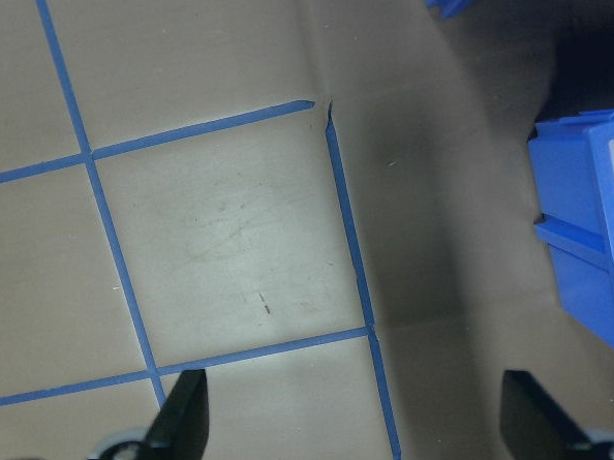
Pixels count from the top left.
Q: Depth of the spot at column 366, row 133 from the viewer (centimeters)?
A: 45.7 cm
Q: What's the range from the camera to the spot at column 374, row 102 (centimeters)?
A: 45.1 cm
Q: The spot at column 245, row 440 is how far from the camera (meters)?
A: 0.526 m
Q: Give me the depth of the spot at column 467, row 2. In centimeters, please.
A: 40.2 cm
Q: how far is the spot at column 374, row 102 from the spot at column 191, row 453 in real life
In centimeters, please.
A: 38.3 cm
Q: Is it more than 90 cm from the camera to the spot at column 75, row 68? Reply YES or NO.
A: NO
